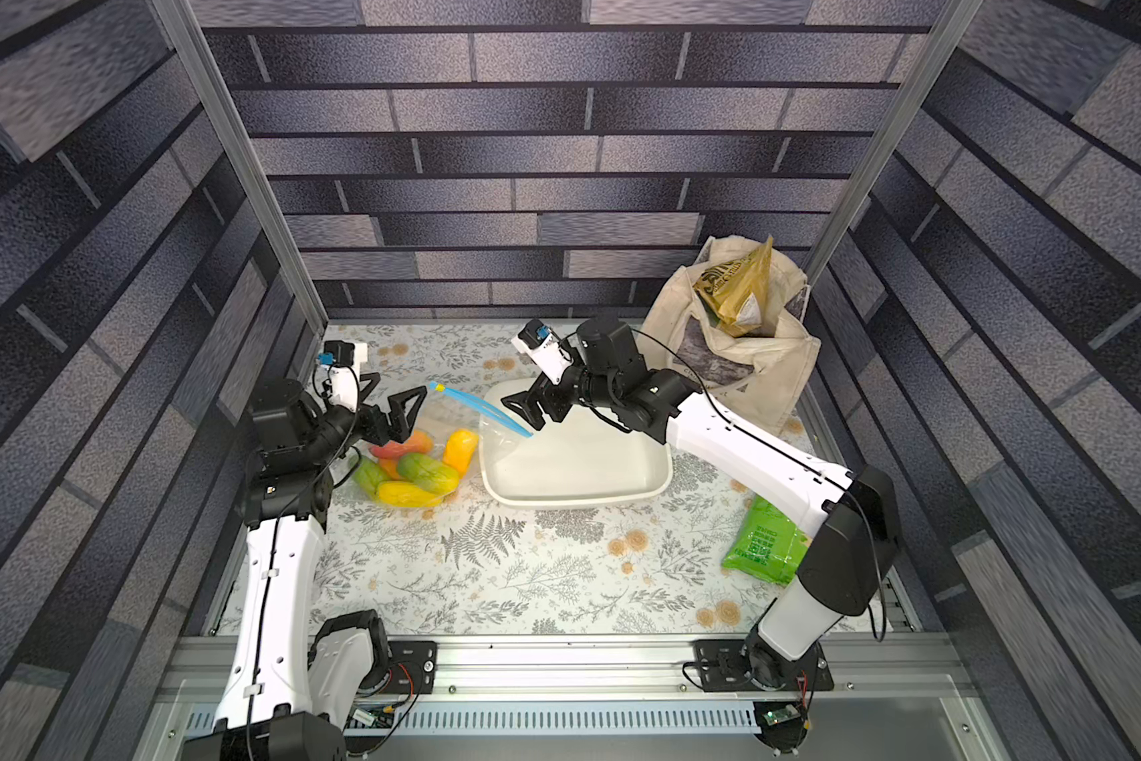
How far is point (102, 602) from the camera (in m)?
0.633
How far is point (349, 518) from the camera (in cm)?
91.5
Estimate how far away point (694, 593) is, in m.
0.828
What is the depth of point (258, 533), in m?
0.491
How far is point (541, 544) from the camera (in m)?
0.882
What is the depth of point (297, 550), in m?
0.480
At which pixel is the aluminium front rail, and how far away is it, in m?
(584, 670), 0.774 m
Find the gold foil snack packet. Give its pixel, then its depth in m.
(730, 291), 0.948 m
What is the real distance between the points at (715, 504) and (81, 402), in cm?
99.6
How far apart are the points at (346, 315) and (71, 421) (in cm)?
71.5
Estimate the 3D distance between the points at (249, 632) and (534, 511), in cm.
55.6
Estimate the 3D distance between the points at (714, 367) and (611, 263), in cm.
33.9
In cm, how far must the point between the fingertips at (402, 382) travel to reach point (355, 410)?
10.4
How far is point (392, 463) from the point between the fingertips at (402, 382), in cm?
23.5
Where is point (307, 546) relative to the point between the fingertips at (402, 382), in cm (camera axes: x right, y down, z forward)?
-3.3, 15.7, -24.3
